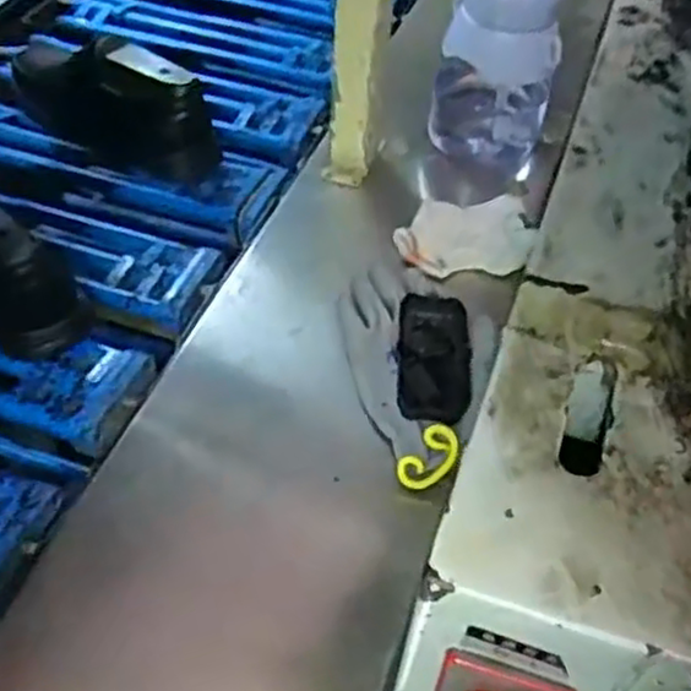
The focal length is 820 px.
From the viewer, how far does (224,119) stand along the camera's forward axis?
3.061ft

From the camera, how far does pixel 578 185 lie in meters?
0.55

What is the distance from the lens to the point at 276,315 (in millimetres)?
666

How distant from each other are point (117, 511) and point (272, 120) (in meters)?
0.53

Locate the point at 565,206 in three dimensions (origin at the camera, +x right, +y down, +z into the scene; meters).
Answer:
(0.138, -0.086, 0.533)

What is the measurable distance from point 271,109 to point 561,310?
22.75 inches

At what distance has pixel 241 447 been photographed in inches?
22.66

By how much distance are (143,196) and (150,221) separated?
2.4 cm

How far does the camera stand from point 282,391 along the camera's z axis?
2.006ft

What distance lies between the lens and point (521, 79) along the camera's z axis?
0.80 m

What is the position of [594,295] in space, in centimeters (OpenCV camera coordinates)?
(14.1, -2.7, 47.6)

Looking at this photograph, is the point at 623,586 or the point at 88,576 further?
the point at 88,576

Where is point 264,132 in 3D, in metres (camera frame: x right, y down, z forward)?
(-0.089, -0.226, 0.915)

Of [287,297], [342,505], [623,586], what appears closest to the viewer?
[623,586]

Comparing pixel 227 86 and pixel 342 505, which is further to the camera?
pixel 227 86

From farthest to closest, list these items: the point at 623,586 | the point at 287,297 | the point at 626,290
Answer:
the point at 287,297
the point at 626,290
the point at 623,586

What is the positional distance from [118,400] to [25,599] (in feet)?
0.62

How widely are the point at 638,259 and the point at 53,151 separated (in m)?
0.62

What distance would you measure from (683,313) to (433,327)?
21.0 centimetres

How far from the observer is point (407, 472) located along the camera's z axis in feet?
1.82

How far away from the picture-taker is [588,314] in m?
0.46

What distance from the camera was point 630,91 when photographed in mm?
648

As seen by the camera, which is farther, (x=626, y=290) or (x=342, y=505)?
(x=342, y=505)
